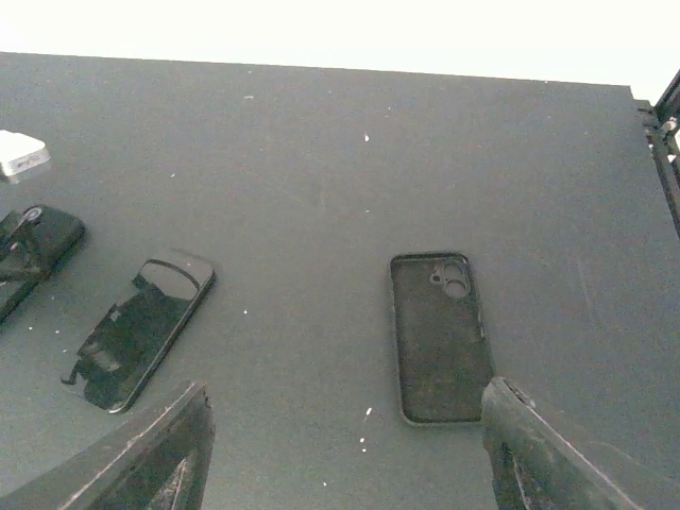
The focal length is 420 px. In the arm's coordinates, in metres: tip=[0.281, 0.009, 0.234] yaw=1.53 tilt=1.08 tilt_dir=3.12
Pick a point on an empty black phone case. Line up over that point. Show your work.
Empty black phone case: pixel (438, 338)
Where the gripper would land: (358, 501)
Error right in the picture ≈ 0.067 m
Error up in the picture ≈ 0.116 m
Picture right, in the arm's axes = (cos(yaw), sin(yaw)) = (cos(1.53), sin(1.53)) = (0.041, 0.999)
Picture up, in the arm's axes = (-sin(yaw), cos(yaw)) = (-0.999, 0.041)
Move = error right * picture right + error up * picture up = 0.067 * (0.041, 0.999) + 0.116 * (-0.999, 0.041) = (-0.113, 0.072) m
Target = tip + move = (0.281, 0.009) + (-0.113, 0.072) = (0.168, 0.081) m
Length of the move = sqrt((-0.113)^2 + 0.072^2) = 0.134 m
Lined up before the move (within 0.02 m)? 0.134 >= 0.02, so no
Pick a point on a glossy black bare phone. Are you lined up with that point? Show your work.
Glossy black bare phone: pixel (138, 332)
Where the gripper would land: (358, 501)
Error right in the picture ≈ -0.189 m
Error up in the picture ≈ 0.127 m
Picture right, in the arm's axes = (cos(yaw), sin(yaw)) = (cos(1.53), sin(1.53)) = (0.041, 0.999)
Picture up, in the arm's axes = (-sin(yaw), cos(yaw)) = (-0.999, 0.041)
Move = error right * picture right + error up * picture up = -0.189 * (0.041, 0.999) + 0.127 * (-0.999, 0.041) = (-0.135, -0.184) m
Target = tip + move = (0.281, 0.009) + (-0.135, -0.184) = (0.146, -0.175) m
Length of the move = sqrt((-0.135)^2 + (-0.184)^2) = 0.228 m
Lined up (within 0.02 m)? 0.228 >= 0.02, so no
